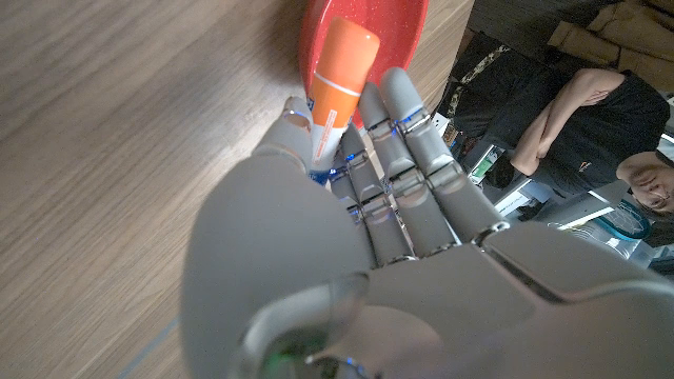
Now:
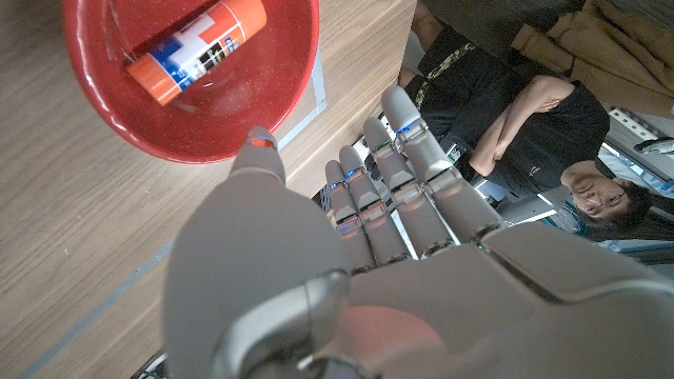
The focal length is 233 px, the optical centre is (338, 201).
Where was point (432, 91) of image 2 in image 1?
[466, 94]
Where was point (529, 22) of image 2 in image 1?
[565, 19]
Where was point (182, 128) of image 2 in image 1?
hidden
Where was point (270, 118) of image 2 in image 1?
hidden
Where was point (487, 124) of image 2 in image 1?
[527, 122]
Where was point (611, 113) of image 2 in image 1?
[669, 100]
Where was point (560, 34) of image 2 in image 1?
[603, 26]
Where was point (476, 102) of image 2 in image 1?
[515, 101]
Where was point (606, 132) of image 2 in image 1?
[664, 120]
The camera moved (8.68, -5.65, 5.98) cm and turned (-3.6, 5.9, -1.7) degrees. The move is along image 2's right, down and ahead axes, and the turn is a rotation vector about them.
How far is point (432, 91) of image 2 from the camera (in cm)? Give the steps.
Same point in image 1: (466, 94)
Lens distortion: small, but non-square pixels can throw off triangulation
Depth by eye ≈ 126.0 cm
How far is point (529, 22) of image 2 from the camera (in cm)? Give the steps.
Same point in image 1: (565, 19)
Lens distortion: small, but non-square pixels can throw off triangulation
Depth by eye ≈ 114.3 cm
